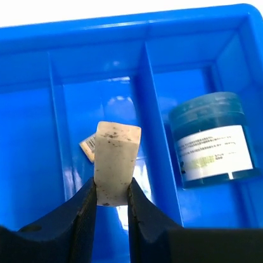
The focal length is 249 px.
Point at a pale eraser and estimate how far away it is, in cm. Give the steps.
Pixel: (117, 161)
Edges: (94, 162), (134, 166)
Span in pixels = √((134 − 94)² + (166 − 162)²) = 40 px
Physical span ≈ 2.0 cm
Distance = focal length × physical span / span in pixels = 249 × 2.0 / 40 = 12.4 cm
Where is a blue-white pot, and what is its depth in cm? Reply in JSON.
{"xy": [211, 135], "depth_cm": 19.3}
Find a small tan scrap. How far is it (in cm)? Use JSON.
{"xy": [88, 144], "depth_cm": 23.0}
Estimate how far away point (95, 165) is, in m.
0.123
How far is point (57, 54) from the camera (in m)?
0.208
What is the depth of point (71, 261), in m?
0.072
